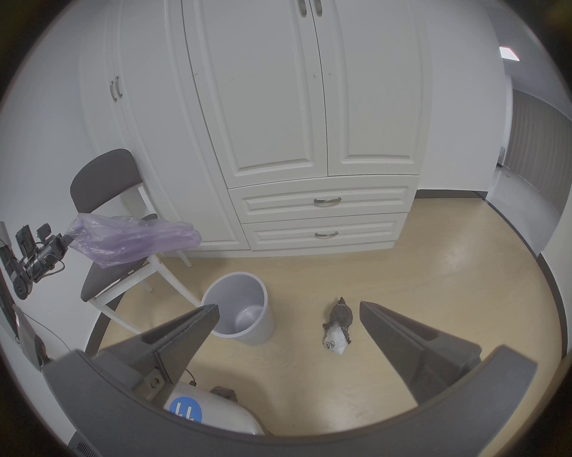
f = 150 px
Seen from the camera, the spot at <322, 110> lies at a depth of 0.40 m.
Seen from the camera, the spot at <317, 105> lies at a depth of 0.39 m.
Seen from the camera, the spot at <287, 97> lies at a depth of 0.38 m.
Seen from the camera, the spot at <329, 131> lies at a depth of 0.44 m.
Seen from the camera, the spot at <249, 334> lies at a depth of 0.38 m.
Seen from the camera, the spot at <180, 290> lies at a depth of 0.52 m.
